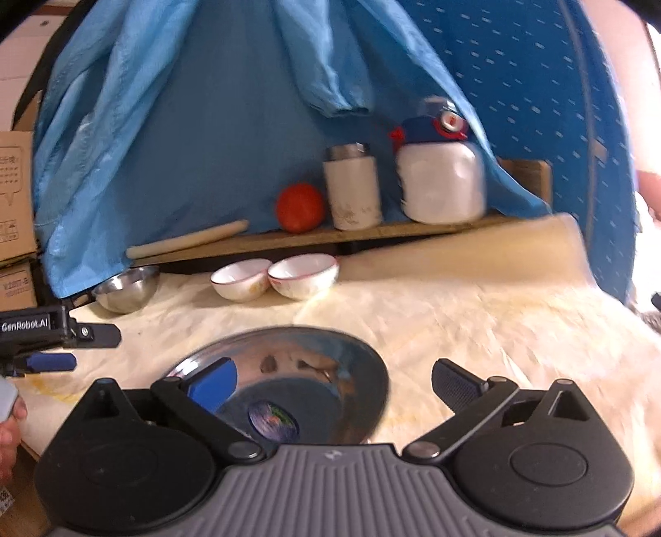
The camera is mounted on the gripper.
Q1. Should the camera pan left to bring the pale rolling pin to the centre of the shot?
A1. yes

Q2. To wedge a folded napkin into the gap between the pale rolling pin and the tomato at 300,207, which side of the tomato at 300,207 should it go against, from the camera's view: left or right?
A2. left

